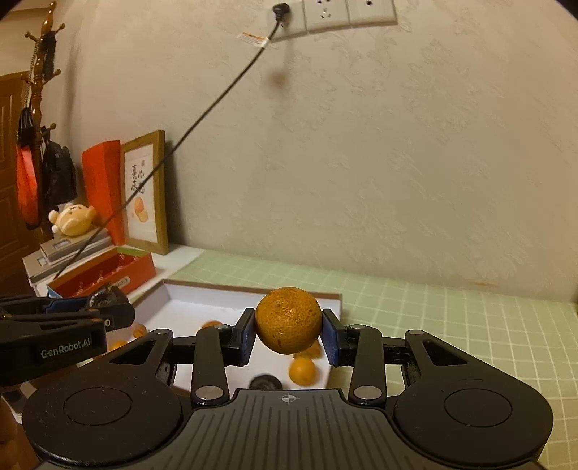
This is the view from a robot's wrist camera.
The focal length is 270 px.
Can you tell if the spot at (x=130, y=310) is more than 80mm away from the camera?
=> Yes
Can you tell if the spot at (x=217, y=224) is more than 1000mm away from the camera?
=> No
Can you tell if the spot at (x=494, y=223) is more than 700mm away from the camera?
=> No
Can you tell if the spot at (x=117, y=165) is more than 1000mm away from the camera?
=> No
